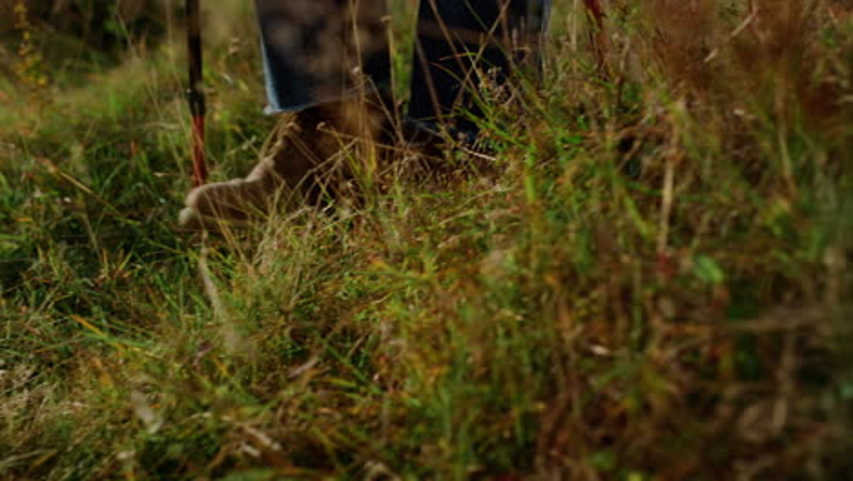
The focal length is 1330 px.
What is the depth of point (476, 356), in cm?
113.1
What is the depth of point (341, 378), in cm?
125.3
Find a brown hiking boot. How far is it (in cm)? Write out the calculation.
Location: (292, 164)
Edge pixels: (186, 228), (385, 112)
Apparent span = √((385 - 186)² + (228 - 112)²) = 230 px
True span ≈ 27.0 cm
Depth = focal length · true span / apparent span = 1330 · 27.0 / 230 = 156.1 cm
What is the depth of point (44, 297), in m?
1.526
